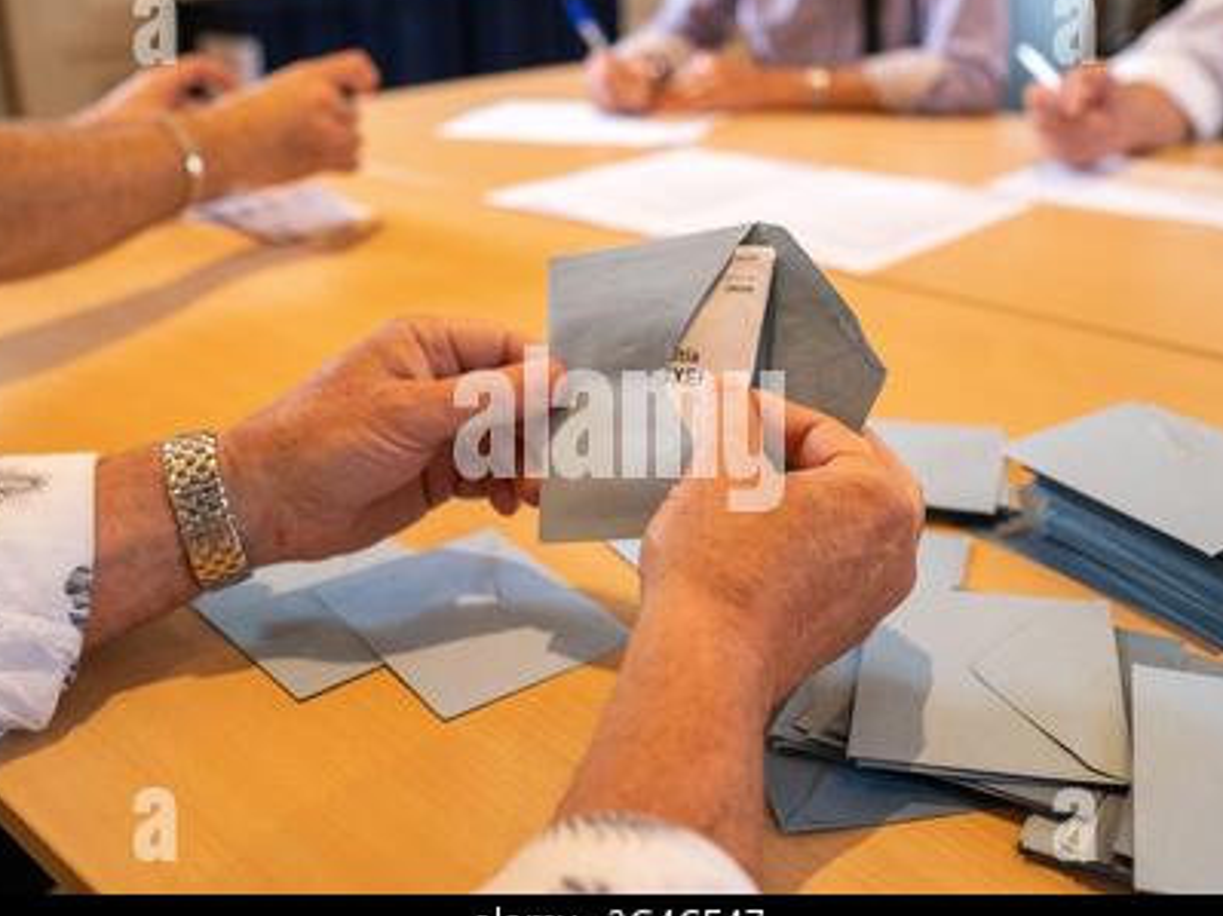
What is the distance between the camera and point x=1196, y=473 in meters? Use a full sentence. The camera sees point x=1196, y=473 at a depth of 0.896 meters.
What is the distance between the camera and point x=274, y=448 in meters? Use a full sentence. The camera sees point x=274, y=448 at a depth of 0.860 meters.
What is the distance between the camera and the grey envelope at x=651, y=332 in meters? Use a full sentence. The camera sees the grey envelope at x=651, y=332 at a depth of 0.821 meters.
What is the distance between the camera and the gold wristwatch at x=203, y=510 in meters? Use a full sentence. The camera sees the gold wristwatch at x=203, y=510 at a depth of 0.858 meters.
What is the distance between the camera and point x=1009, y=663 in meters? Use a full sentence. The camera sees point x=1009, y=663 at a depth of 0.820 meters.
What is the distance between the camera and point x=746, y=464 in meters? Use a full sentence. The camera sees point x=746, y=464 at a depth of 0.789 meters.
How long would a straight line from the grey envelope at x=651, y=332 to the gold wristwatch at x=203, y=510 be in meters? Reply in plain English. Straight-line distance, the grey envelope at x=651, y=332 to the gold wristwatch at x=203, y=510: 0.208 meters.
